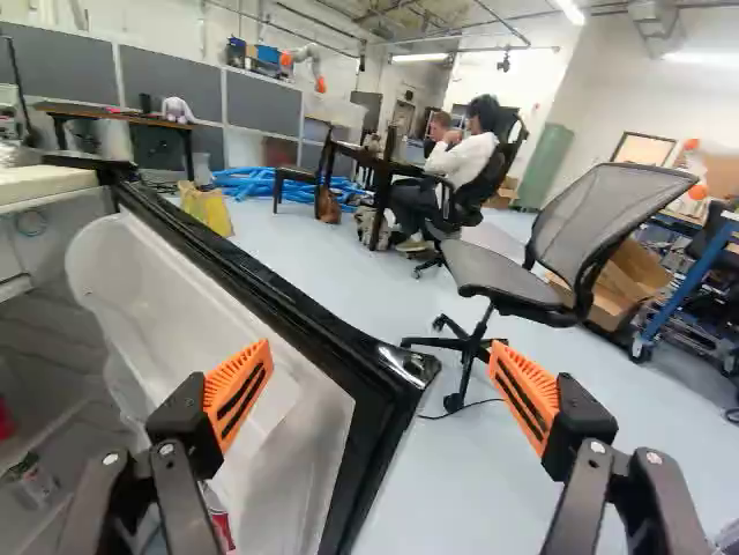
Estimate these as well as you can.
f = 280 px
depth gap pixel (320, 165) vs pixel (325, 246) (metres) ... 0.53
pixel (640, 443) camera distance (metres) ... 1.24
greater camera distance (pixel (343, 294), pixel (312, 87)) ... pixel (312, 87)
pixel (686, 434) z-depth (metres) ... 1.35
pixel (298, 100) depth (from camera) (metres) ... 3.26
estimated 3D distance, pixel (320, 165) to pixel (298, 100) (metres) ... 1.05
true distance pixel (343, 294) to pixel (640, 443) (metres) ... 1.69
